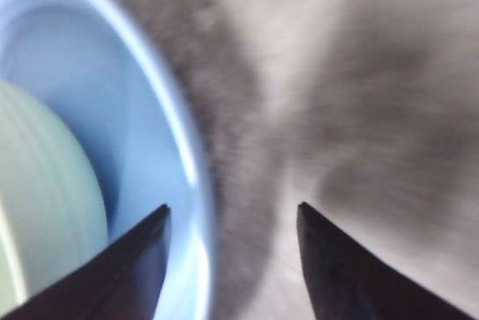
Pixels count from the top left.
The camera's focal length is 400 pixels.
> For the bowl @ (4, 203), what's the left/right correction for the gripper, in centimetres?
left: 6.6 centimetres
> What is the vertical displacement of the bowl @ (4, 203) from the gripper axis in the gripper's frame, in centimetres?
up: 0.9 centimetres
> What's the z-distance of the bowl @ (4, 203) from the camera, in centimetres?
approximately 11.5 centimetres
